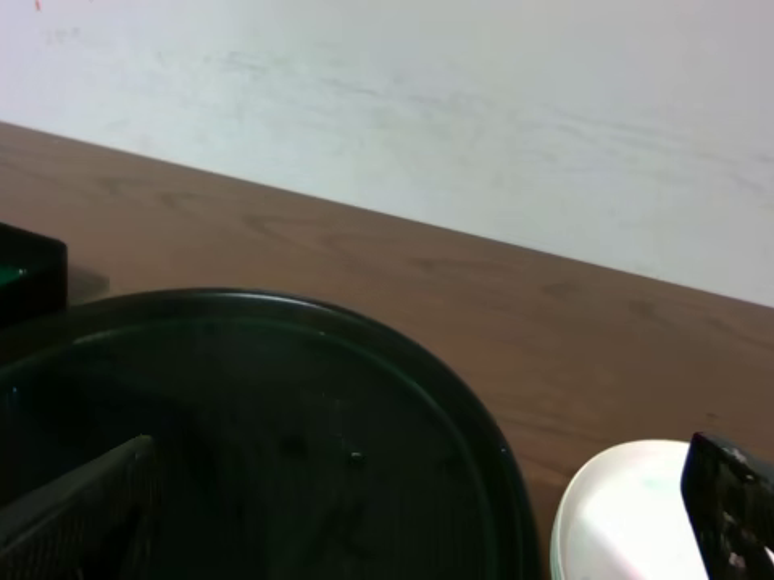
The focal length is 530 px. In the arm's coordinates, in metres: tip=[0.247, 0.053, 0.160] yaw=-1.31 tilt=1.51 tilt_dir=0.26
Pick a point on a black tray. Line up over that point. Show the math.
Black tray: pixel (342, 474)
Spot straight below the gripper: below the picture
Offset right in the picture ~ -0.025 m
Offset up in the picture ~ 0.151 m
Picture right, in the arm's axes = (cos(yaw), sin(yaw)) = (cos(-1.31), sin(-1.31)) = (0.258, -0.966)
Picture up, in the arm's axes = (-sin(yaw), cos(yaw)) = (0.966, 0.258)
Move = offset right * picture right + offset up * picture up = -0.025 * (0.258, -0.966) + 0.151 * (0.966, 0.258) = (0.139, 0.063) m
Target = tip + move = (0.247, 0.053) + (0.139, 0.063) = (0.386, 0.116) m
Length of the move = sqrt(0.139**2 + 0.063**2) = 0.153 m
Lined up to begin with (within 0.02 m)? 0.153 >= 0.02, so no
